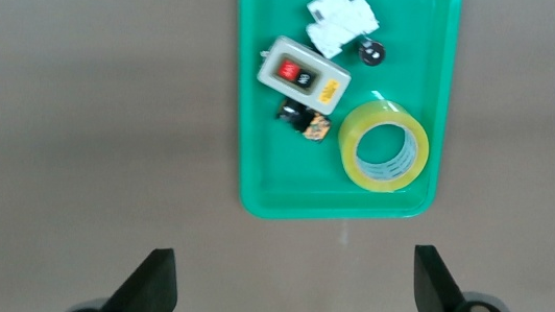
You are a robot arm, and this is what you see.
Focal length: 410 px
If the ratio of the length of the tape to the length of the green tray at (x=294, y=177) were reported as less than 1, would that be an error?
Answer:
No.
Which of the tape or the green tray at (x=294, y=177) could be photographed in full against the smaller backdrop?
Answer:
The tape.
